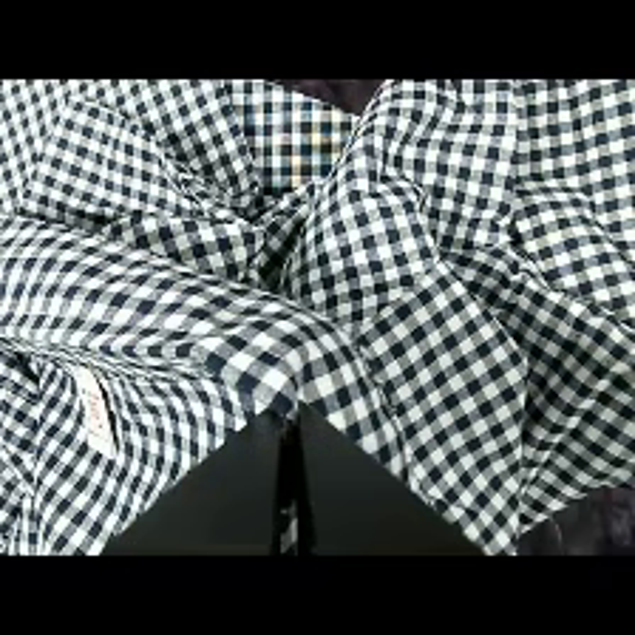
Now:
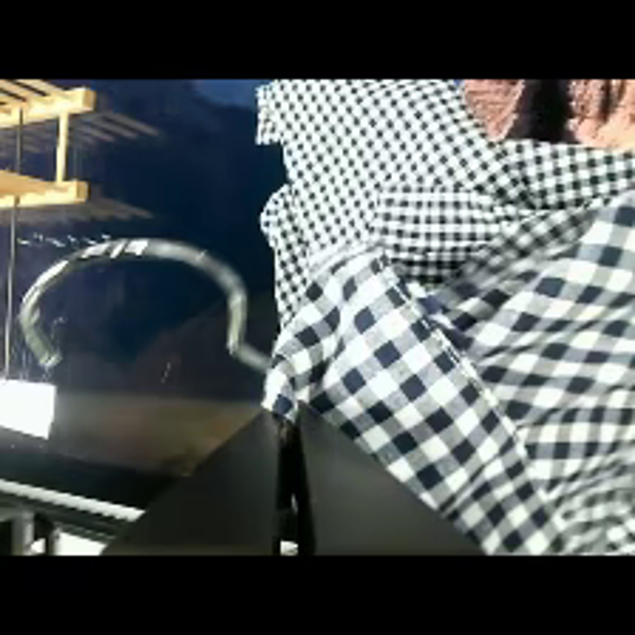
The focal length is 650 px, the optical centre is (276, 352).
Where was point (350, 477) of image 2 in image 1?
on the gripper
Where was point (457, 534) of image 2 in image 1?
on the gripper
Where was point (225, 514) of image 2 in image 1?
on the gripper
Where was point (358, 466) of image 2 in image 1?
on the gripper
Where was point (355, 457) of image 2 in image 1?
on the gripper
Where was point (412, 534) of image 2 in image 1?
on the gripper
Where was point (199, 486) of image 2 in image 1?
on the gripper
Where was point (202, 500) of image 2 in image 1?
on the gripper
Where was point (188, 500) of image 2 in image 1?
on the gripper
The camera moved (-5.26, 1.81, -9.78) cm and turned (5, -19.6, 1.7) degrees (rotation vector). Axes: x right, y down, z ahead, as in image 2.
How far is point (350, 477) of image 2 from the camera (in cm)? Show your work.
Same point in image 1: it moves with the camera, so can't triangulate
Depth by eye ≈ 10.6 cm
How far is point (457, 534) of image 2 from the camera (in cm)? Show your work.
Same point in image 1: it moves with the camera, so can't triangulate
Depth by eye ≈ 9.9 cm
